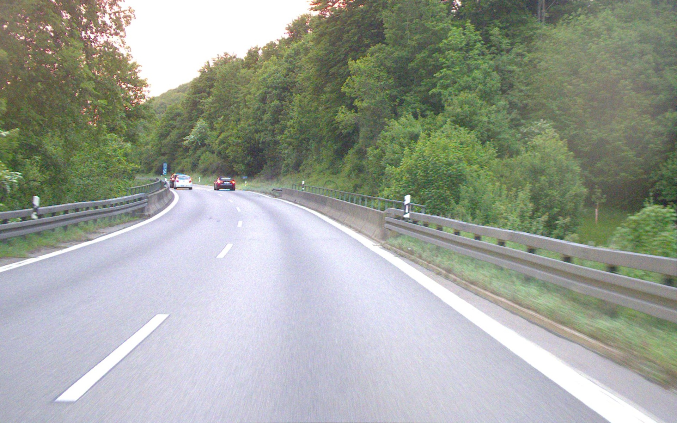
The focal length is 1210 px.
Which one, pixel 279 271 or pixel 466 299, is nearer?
pixel 466 299

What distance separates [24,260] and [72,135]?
121ft

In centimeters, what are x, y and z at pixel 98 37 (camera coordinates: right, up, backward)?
(-1194, 844, -6061)

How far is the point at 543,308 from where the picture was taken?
1471 cm

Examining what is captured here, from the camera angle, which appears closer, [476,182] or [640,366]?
[640,366]

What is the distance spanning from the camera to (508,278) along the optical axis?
18.1m

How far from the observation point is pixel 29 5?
4728 centimetres

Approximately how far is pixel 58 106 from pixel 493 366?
49.8 meters

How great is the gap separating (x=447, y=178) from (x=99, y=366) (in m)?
56.3

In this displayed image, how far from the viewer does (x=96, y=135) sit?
5799 cm

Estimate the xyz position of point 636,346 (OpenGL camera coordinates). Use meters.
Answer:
(2.74, -1.26, -10.99)

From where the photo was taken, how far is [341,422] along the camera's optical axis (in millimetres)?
8096

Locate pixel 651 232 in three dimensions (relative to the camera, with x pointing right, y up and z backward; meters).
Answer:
(8.37, -0.67, -32.06)

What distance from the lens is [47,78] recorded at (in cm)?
5269

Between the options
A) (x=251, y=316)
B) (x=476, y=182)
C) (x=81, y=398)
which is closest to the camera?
(x=81, y=398)

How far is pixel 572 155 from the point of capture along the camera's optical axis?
7175 cm

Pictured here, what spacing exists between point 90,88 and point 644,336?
170 feet

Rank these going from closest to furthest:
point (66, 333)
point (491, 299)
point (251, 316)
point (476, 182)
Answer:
point (66, 333)
point (251, 316)
point (491, 299)
point (476, 182)

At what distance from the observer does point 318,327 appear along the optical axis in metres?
13.8

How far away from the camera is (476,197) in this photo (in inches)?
2542

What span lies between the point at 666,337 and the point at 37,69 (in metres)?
42.3

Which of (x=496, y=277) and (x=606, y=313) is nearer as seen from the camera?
(x=606, y=313)

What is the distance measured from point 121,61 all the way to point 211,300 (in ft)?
151
